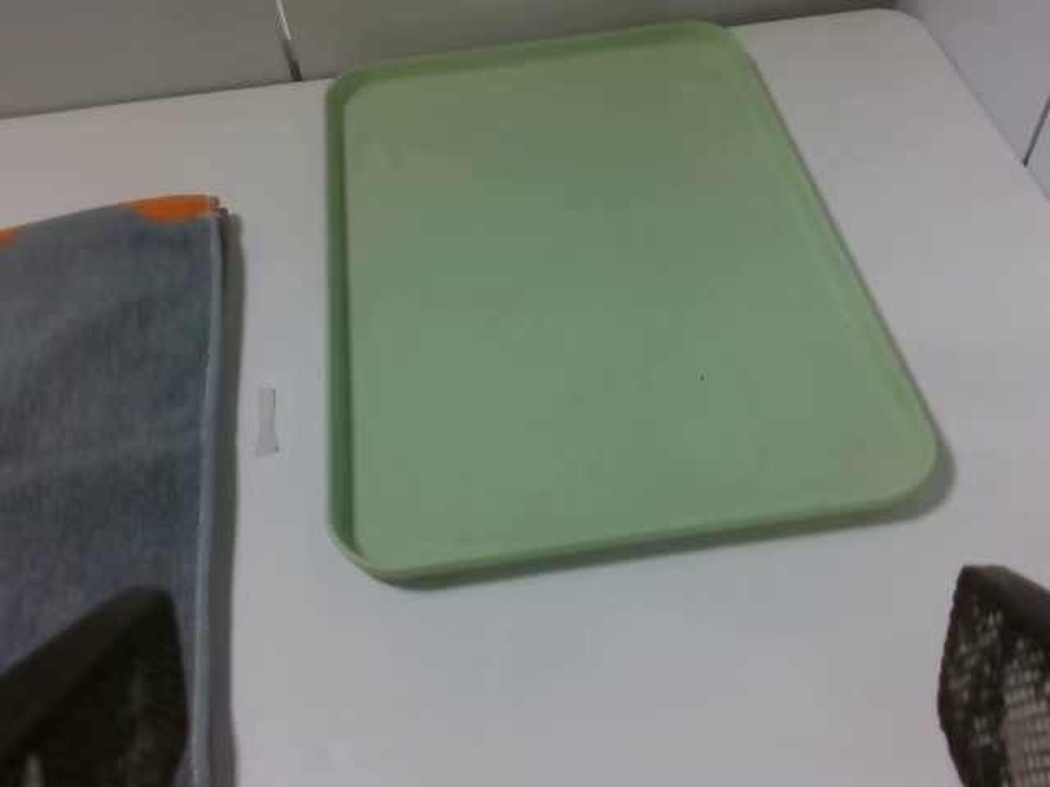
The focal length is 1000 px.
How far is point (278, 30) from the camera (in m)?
0.625
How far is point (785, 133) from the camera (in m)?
0.582
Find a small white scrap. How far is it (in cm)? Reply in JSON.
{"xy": [266, 420], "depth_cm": 47.4}
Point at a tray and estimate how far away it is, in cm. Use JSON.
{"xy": [607, 295], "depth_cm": 51.4}
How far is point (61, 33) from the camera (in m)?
0.603
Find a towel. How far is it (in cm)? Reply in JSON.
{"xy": [99, 445], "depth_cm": 45.8}
